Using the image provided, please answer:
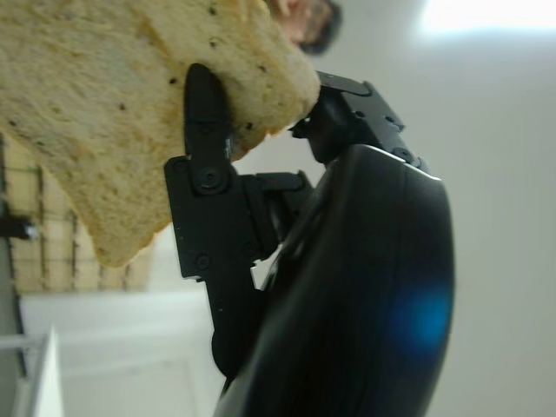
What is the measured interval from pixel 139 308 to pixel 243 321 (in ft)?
13.287

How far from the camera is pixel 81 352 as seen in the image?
3.262 meters

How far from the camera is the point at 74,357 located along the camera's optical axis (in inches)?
127.36

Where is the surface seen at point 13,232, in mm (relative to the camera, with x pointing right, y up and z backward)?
(-2690, -283, -2687)

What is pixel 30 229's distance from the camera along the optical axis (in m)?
2.785

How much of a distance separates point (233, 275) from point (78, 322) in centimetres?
425.1

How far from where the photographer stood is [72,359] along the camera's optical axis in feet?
10.586

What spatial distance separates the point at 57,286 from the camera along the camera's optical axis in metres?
3.178

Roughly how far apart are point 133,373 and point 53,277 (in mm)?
1551

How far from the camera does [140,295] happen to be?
11.410 feet

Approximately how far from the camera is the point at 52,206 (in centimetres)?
278.5

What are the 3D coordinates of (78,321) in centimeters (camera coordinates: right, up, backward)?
(-241.2, -145.5, -326.3)

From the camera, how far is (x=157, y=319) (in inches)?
139.60

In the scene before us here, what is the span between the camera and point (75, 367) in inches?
126.97

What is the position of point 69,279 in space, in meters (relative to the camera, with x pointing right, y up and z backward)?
(-2.456, -0.906, -3.186)

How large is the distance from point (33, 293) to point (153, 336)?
1528 millimetres
